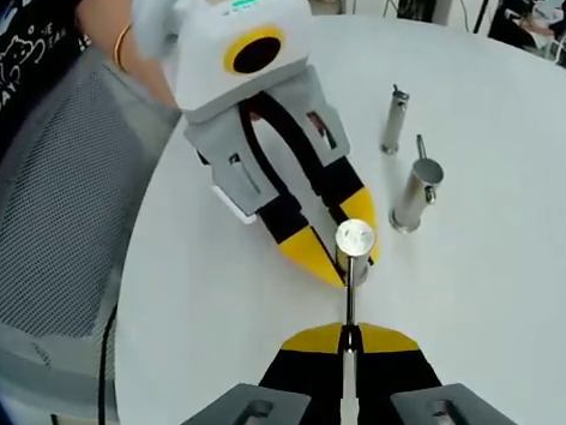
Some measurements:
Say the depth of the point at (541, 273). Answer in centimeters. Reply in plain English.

From where the picture was taken, the point at (541, 273) is about 12.8 cm away.

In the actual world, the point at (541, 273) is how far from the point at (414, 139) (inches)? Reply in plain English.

The estimated distance from the point at (414, 139) to the point at (541, 273) is 7.1 in.

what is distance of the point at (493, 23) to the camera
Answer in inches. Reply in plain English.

The distance from the camera to the point at (493, 23) is 42.0 in.

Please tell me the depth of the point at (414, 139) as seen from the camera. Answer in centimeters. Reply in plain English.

In this image, the depth of the point at (414, 139) is roughly 21.6 cm.

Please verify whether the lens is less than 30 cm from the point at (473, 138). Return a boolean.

True

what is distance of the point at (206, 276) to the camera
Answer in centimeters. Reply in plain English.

The camera sees the point at (206, 276) at a depth of 18.9 cm.

